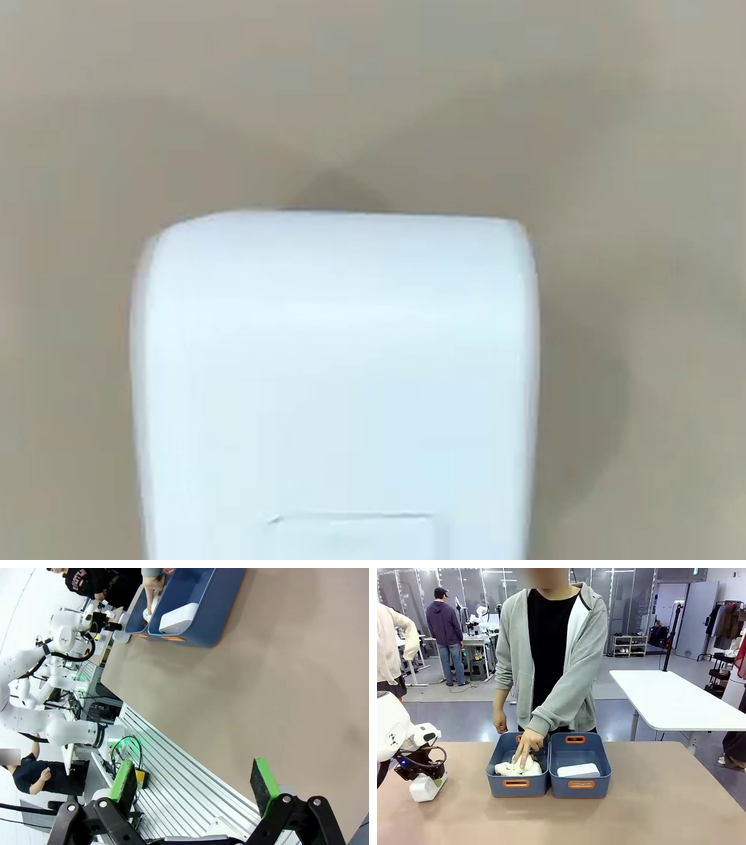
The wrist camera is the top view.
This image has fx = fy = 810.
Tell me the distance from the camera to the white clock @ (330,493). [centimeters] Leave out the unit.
9
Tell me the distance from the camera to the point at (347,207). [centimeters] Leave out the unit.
17
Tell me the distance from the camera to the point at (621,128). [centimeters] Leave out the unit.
17
